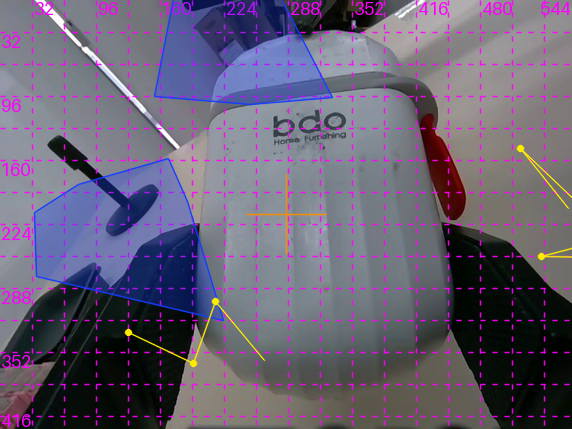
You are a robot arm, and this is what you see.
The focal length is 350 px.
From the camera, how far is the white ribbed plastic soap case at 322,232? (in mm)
74
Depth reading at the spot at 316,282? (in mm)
70
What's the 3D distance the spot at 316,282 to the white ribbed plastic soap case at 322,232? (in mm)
11
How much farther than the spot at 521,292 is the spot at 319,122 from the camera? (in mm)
28
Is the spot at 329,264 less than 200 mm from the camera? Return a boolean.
True
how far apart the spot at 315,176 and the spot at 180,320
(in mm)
45
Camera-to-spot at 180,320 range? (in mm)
79
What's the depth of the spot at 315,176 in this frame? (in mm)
82
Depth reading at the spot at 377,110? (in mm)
90
